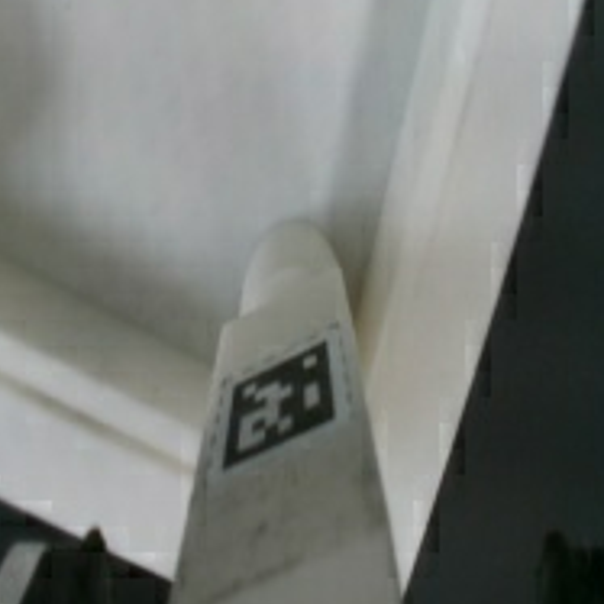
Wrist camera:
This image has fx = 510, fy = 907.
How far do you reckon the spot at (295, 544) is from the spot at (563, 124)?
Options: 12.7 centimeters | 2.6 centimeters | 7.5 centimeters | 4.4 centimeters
12.7 centimeters
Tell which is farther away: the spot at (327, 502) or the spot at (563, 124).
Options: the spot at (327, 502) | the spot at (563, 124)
the spot at (563, 124)
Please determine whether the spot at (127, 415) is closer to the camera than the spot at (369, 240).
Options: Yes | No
Yes
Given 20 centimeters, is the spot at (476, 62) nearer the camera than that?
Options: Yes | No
Yes
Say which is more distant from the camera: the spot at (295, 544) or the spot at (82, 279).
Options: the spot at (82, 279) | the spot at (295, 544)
the spot at (82, 279)
